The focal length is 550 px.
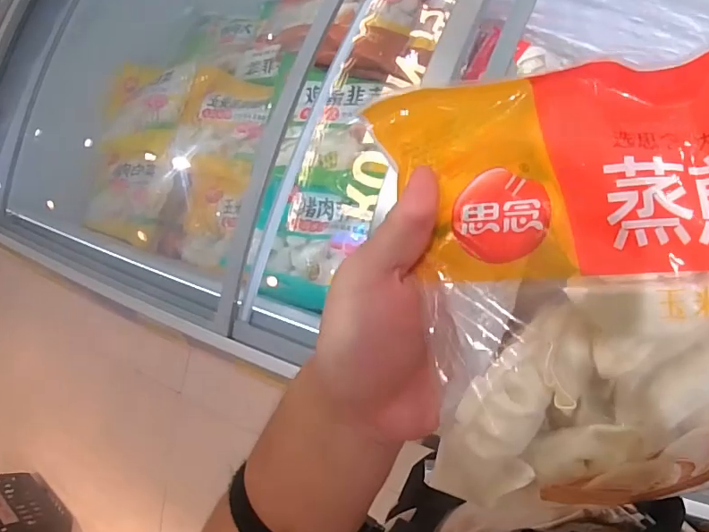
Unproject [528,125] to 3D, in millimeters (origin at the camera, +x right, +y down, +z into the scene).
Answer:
(72, -63, 227)

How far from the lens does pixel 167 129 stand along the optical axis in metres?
0.970

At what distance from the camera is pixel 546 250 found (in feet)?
0.745

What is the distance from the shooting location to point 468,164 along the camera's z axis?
249 mm

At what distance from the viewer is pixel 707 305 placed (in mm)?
187

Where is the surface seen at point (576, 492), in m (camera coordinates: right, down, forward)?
(0.102, 0.108, 0.230)

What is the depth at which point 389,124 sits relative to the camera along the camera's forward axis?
0.270 metres

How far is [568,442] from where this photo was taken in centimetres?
22.4

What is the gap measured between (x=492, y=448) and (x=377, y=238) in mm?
105

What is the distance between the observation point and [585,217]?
21.6cm

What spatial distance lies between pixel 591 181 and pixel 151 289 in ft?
1.902

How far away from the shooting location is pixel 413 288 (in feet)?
0.787

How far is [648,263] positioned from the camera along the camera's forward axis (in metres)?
0.203

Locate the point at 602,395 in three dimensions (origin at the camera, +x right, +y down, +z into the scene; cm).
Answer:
(11.6, 6.1, 23.8)
